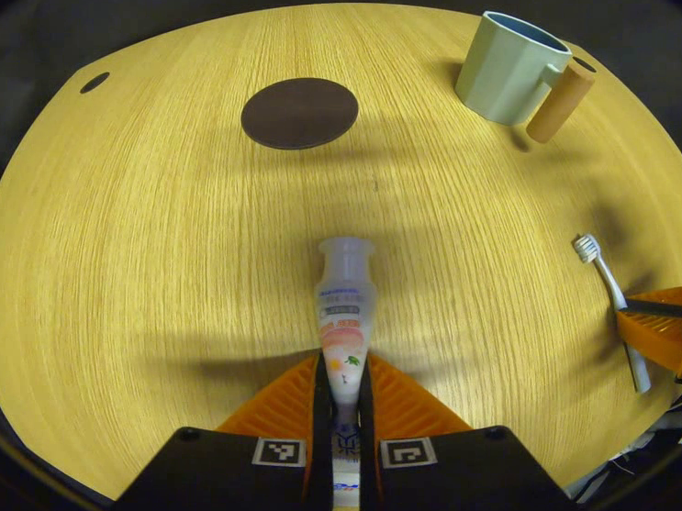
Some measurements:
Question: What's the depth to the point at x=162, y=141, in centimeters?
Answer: 18.9 centimeters

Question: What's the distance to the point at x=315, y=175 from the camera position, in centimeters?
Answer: 17.8 centimeters

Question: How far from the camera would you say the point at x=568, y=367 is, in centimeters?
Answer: 14.3 centimeters

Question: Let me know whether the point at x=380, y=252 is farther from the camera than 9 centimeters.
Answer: yes

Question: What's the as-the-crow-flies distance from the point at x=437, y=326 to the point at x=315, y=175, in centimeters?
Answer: 12.8 centimeters

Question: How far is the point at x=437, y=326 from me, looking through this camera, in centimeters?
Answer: 15.4 centimeters

